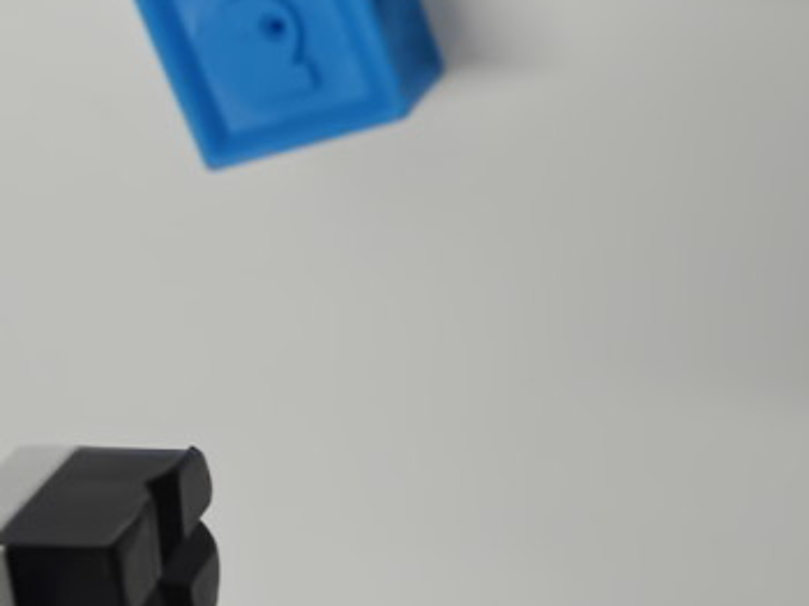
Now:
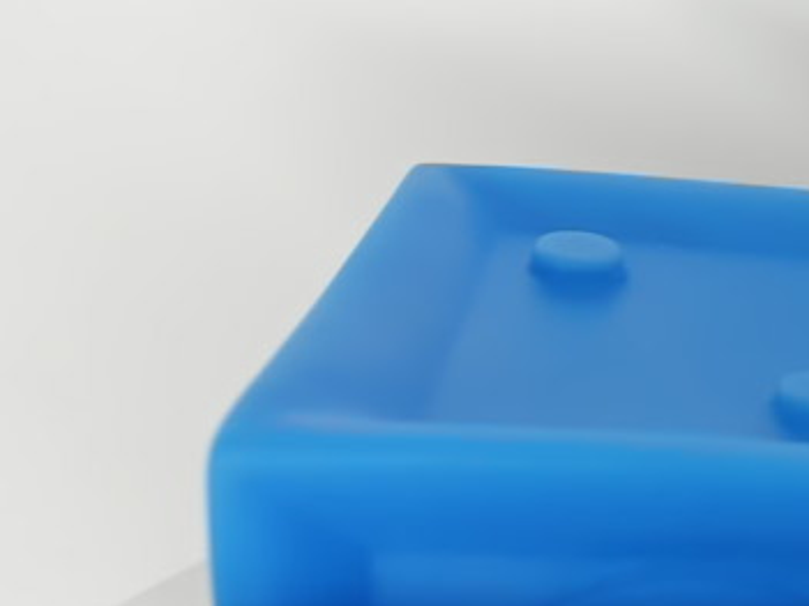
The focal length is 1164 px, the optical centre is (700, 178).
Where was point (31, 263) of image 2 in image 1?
[193, 324]
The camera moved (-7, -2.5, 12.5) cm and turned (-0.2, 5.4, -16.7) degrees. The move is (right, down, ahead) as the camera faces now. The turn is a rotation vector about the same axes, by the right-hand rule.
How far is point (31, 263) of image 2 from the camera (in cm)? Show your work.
Same point in image 1: (193, 324)
Lens distortion: small
Without the rotation = (193, 324) rotated by (0.2, -5.4, 16.7) degrees = (37, 151)
Disparity in y = 151 − 263 = -112 px
Pixels from centre = 151 − 178 = -27 px
Depth = (focal length × move down − pixels from centre × move ahead) ÷ disparity = (1164 × (-2.5) − (-27) × 12.5) ÷ (-112) = (-2910 − (-337.5)) ÷ (-112) = -2572.5 ÷ (-112) = 23.0 cm
